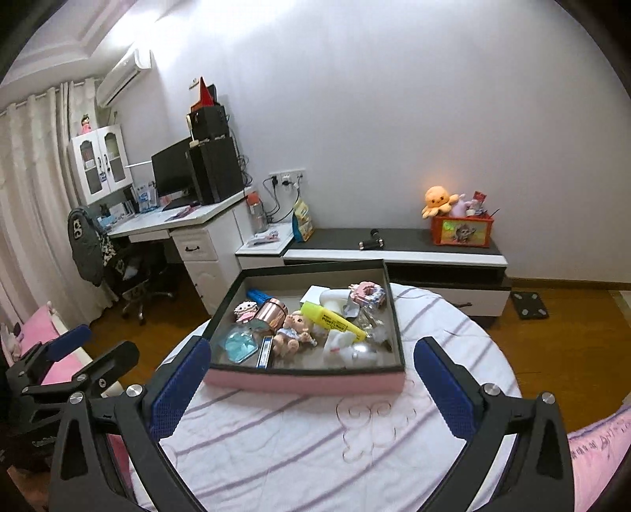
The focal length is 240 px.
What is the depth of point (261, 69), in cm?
107.2
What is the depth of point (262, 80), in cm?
111.8
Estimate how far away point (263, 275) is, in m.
0.48
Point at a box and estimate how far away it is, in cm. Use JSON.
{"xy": [286, 283], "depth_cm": 47.4}
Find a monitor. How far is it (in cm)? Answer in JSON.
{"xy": [172, 171], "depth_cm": 146.4}
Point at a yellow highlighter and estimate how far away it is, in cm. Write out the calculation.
Pixel: (316, 313)
Edges: (301, 306), (365, 338)
Span in the image = √((365 - 301)² + (338 - 306)²) = 72 px
Actual span ≈ 10.4 cm
Distance = focal length · actual span / span in the image = 240 · 10.4 / 72 = 34.7 cm
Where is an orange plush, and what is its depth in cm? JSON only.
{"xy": [439, 201], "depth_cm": 106.2}
